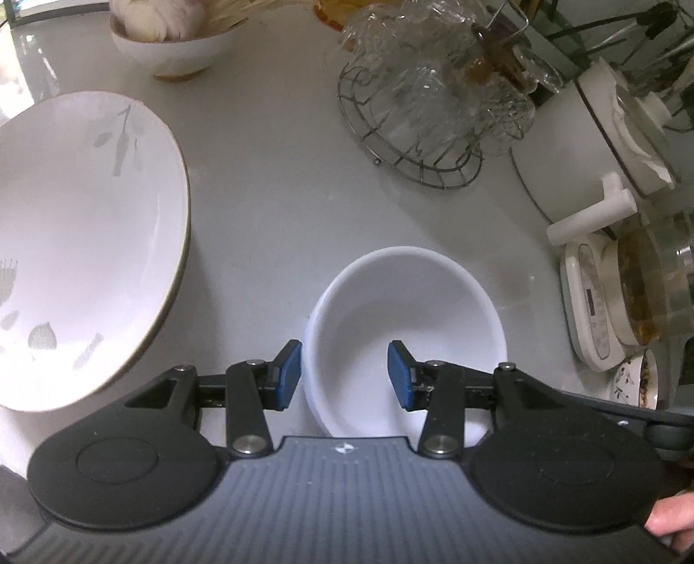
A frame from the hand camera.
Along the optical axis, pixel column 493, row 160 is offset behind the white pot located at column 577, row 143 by 7.3 cm.
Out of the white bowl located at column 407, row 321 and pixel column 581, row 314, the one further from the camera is pixel column 581, row 314.
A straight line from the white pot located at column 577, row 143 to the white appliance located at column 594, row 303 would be 18.2 cm long.
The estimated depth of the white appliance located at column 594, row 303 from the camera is 29.7 cm.
